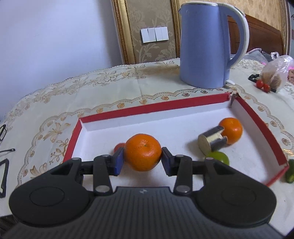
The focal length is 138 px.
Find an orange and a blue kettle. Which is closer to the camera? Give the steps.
Orange: at (143, 155), depth: about 13.1 cm
Blue kettle: at (207, 44), depth: about 26.5 cm
Comparison: 13.1 < 26.5
Closer to the camera: orange
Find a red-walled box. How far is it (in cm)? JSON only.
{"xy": [147, 108], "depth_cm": 24.4}
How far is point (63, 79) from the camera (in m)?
0.789
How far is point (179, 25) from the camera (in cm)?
70.0
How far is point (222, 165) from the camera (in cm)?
7.7
